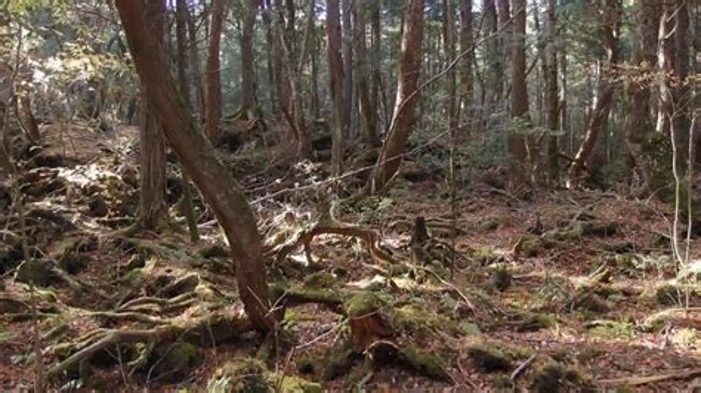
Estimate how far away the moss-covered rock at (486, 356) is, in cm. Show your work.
Edge pixels: (467, 347), (508, 370)
Actual size ≈ 41.6 cm
Size in the image = √((508 − 467)² + (370 − 347)²) = 47 px
Focal length ≈ 710 px
Distance from the camera = focal length × actual size / size in the image = 710 × 41.6 / 47 = 628.4 cm
